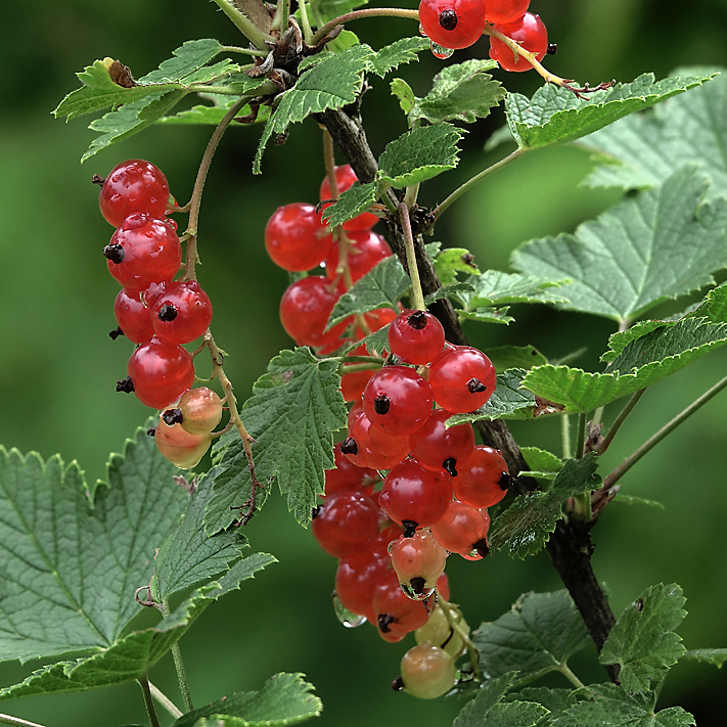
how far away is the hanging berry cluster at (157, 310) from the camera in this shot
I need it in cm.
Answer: about 17.7cm
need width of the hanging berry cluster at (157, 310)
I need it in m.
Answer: about 0.012m
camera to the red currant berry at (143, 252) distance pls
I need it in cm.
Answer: about 17.5cm
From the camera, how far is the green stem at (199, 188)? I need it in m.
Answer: about 0.178m
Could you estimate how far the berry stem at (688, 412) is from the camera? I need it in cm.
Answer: about 20.4cm
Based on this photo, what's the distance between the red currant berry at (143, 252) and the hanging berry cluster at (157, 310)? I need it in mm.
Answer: about 7mm
